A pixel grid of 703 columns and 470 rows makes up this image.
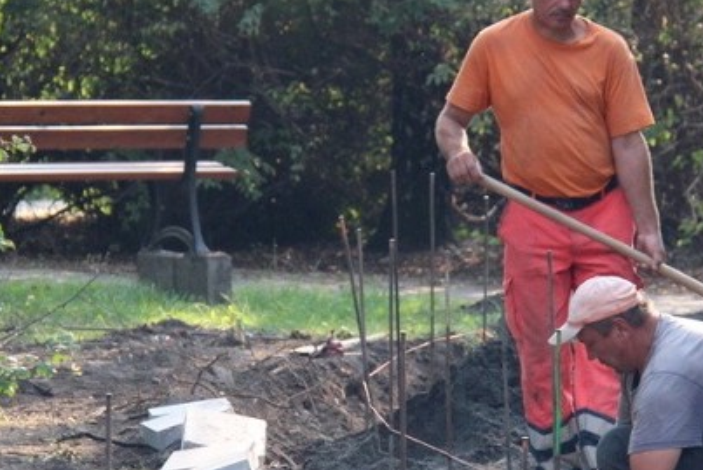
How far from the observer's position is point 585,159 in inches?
524

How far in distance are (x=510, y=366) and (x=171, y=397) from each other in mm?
1762

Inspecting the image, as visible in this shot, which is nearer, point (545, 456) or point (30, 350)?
point (545, 456)

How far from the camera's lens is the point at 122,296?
22826mm

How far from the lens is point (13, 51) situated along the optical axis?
2851cm

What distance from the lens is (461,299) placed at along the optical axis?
23915 millimetres

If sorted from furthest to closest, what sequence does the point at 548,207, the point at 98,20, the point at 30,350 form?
the point at 98,20 → the point at 30,350 → the point at 548,207

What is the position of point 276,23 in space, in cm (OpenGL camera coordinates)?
(-53, 149, -2855)

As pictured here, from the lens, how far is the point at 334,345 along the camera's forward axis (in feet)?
60.3

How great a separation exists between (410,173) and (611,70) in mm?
15705

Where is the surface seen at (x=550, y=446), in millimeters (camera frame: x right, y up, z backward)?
(640, -679, -13052)

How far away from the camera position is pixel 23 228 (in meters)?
28.9

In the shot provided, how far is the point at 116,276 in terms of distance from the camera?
25293mm

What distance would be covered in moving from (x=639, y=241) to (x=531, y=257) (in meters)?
0.38

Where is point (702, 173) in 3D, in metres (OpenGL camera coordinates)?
(2.25, 0.39, -26.07)

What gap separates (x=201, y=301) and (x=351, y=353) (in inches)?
186

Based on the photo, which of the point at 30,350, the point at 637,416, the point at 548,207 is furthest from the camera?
the point at 30,350

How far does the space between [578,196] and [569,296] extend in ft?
1.32

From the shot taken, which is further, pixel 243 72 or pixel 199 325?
pixel 243 72

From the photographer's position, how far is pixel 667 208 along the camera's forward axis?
1061 inches

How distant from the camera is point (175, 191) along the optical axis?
28.0m

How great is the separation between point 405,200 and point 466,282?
2843mm

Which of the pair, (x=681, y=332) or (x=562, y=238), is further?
(x=562, y=238)
